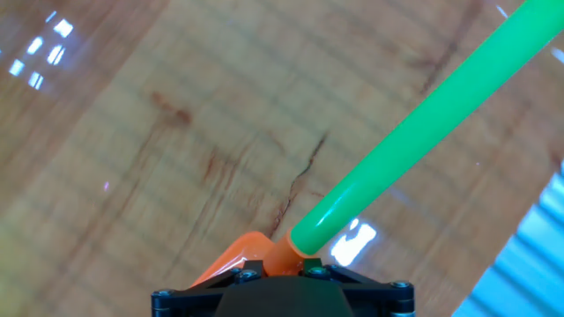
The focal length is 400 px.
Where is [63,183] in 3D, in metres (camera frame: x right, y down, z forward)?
(-0.232, 0.020, 0.419)

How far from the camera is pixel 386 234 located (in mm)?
425

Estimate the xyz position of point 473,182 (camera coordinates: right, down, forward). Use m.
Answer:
(0.201, 0.020, 0.426)

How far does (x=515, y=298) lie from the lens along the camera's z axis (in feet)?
1.400

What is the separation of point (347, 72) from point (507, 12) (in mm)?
184

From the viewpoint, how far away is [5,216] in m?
0.417

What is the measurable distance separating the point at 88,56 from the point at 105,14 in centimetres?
4.8

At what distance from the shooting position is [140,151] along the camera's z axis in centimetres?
42.1

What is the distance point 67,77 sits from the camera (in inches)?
16.52

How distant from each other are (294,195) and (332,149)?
0.064 m

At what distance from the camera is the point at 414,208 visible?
425mm

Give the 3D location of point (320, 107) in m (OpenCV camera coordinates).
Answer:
(0.037, -0.060, 0.424)

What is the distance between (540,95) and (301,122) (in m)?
0.258

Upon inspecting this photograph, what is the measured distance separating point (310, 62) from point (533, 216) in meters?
0.290

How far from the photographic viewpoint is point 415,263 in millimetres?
425

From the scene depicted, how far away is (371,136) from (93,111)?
11.59 inches

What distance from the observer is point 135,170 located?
0.420 m

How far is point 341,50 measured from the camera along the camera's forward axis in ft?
1.394
